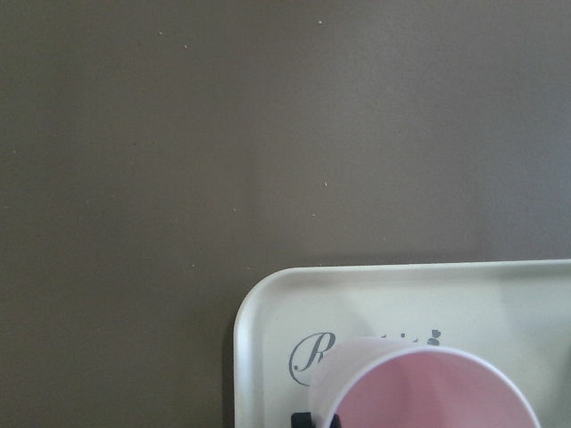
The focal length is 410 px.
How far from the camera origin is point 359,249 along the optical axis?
244 mm

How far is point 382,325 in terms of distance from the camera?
23.5 cm

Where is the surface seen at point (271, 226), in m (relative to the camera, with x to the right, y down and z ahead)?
(-0.008, 0.006, 0.241)

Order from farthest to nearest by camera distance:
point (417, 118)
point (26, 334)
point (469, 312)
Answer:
point (417, 118) → point (469, 312) → point (26, 334)

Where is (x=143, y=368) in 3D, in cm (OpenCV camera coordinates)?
(-7.6, 8.1, 22.0)

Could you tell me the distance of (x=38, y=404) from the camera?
0.211m

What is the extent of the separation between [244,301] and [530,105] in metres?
0.226

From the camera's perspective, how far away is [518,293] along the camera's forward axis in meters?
0.247

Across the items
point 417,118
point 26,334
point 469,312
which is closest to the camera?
point 26,334

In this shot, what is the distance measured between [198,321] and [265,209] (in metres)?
0.073

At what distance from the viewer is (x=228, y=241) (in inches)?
9.32

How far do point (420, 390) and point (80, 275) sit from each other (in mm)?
192

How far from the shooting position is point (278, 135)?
252mm

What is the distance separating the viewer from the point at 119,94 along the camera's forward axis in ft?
0.807

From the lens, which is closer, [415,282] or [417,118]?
[415,282]

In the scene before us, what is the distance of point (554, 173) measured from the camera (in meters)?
0.268

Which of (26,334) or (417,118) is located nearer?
(26,334)

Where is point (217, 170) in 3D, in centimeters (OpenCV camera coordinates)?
(-4.0, -2.7, 24.4)

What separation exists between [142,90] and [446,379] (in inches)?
9.32

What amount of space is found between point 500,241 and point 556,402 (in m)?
0.097

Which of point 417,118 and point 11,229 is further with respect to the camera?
point 417,118

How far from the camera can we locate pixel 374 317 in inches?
9.26

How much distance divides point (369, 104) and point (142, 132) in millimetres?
140
